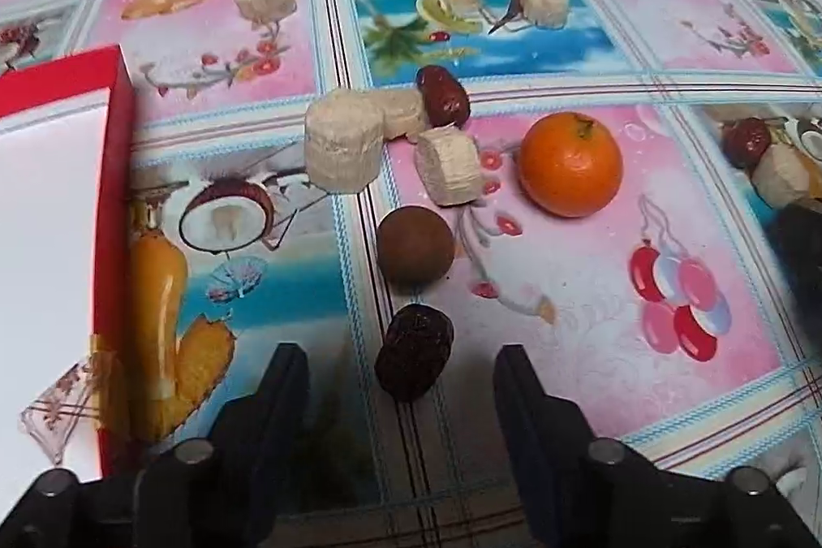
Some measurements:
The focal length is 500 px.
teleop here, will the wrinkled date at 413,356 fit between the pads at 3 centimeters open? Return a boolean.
True

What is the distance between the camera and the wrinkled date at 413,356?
0.12 meters.

